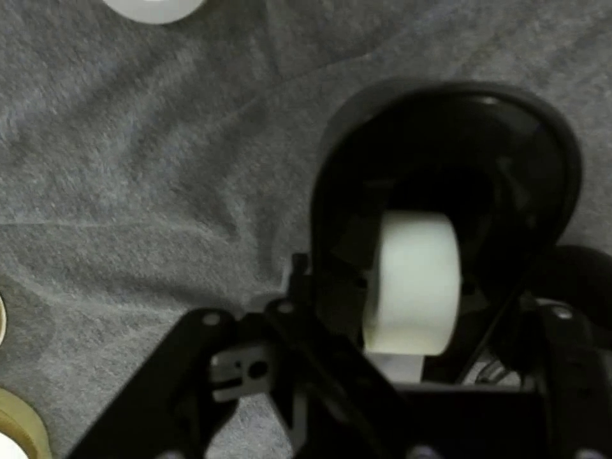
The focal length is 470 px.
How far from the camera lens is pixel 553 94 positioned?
231mm

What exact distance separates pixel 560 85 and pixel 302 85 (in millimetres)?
127

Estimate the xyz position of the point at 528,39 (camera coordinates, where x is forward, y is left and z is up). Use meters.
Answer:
(0.218, -0.104, 0.089)

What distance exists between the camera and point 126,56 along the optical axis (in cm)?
21.3

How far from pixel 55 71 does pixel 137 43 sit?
40 millimetres

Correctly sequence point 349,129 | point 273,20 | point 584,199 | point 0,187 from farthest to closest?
point 584,199 → point 0,187 → point 273,20 → point 349,129

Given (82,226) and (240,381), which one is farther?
(82,226)

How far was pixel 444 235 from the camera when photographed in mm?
119

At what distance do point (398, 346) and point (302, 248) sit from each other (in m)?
0.145

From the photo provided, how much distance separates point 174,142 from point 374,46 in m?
0.106

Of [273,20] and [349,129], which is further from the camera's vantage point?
[273,20]

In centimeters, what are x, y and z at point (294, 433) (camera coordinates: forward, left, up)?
(10.7, 0.3, -4.7)

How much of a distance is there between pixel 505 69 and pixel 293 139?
0.107m

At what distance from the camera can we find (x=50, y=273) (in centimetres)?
26.0

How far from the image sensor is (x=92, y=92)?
0.219m

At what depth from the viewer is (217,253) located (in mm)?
263

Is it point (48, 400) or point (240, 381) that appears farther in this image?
point (48, 400)

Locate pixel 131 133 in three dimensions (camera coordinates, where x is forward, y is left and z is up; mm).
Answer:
(229, 85, 47)

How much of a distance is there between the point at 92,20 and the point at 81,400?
0.232 m

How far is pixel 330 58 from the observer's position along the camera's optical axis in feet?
0.717

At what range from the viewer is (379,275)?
0.118 meters

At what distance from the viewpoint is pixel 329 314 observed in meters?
0.134

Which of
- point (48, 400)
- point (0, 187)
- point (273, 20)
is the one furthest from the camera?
point (48, 400)
